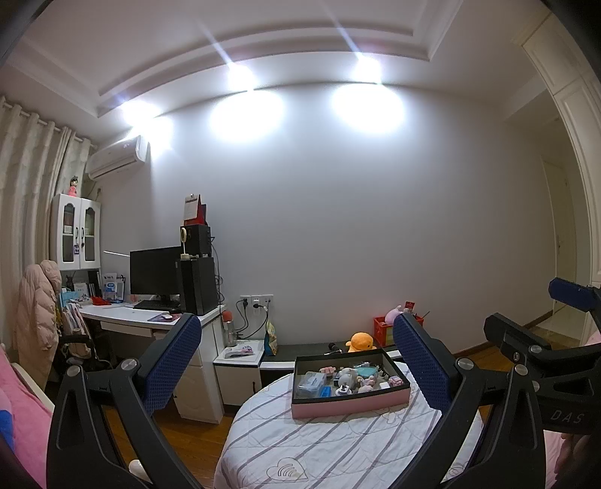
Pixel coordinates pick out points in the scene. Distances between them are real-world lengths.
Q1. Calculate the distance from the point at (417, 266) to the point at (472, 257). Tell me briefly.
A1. Roughly 0.60 metres.

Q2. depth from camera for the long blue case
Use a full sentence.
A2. I can't tell, because I don't see any long blue case.

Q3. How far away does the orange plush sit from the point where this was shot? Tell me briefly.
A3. It's about 1.33 metres away.

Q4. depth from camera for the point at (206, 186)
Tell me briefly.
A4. Roughly 1.72 metres from the viewpoint.

